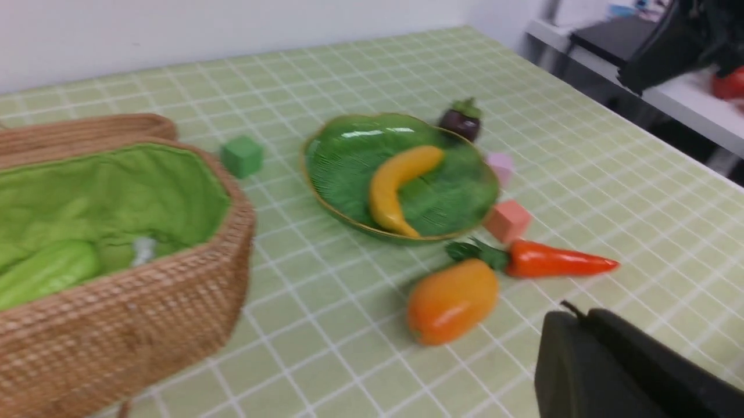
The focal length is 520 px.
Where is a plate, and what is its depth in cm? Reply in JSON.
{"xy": [448, 199], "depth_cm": 65.4}
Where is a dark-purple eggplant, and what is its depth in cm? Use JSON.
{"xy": [461, 118], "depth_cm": 69.9}
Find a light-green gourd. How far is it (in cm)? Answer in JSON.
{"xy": [65, 263], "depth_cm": 44.2}
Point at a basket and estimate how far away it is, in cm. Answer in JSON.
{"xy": [96, 340], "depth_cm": 35.5}
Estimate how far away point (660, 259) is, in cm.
68.8
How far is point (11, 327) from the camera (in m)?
0.314
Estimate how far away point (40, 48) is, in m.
0.688
